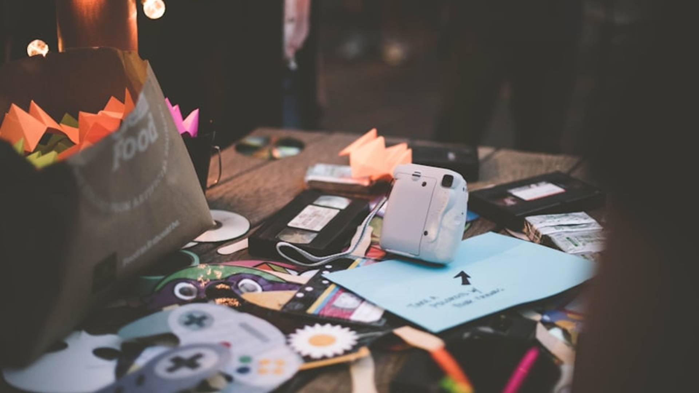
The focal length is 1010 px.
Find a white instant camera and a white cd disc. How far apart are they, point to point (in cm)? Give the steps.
White instant camera: at (425, 213), depth ≈ 119.6 cm
White cd disc: at (225, 226), depth ≈ 132.3 cm
Offset in the image plane ≈ 25.4 cm
Depth offset = 132.3 − 119.6 = 12.7 cm
Straight-line distance = √(offset in the image plane² + depth offset²) = √(25.4² + 12.7²) = 28.4 cm
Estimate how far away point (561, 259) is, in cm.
122.2
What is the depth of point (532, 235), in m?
1.301
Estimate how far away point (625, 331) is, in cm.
87.9
